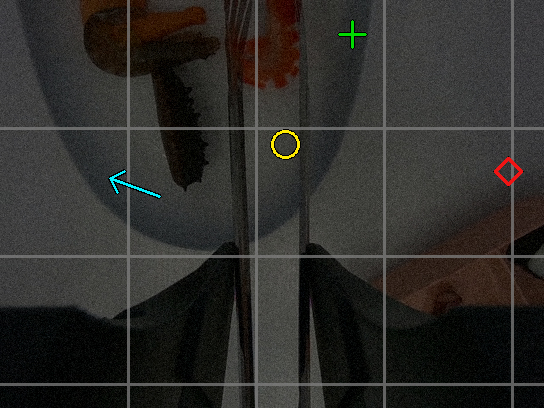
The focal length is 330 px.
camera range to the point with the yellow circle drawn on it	21.8 cm
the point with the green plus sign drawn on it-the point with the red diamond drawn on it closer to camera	The point with the green plus sign drawn on it
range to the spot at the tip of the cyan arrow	21.7 cm
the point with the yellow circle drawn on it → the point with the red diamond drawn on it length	15.7 cm
